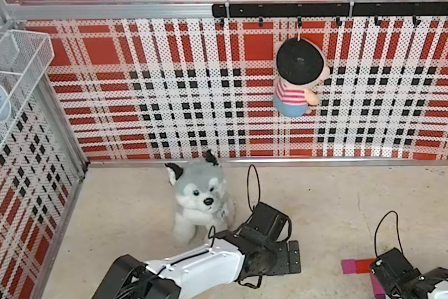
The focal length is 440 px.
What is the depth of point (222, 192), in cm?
97.9
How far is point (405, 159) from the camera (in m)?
1.29
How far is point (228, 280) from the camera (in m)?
0.68
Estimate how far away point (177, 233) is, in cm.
106.0
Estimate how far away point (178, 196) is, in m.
0.94
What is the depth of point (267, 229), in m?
0.77
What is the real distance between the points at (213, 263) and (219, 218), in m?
0.38
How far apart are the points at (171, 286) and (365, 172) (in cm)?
81.4
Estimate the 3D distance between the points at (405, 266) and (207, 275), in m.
0.34
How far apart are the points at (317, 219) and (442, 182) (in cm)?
37.5
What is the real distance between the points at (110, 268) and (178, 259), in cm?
8.9
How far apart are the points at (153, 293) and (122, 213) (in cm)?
68.2
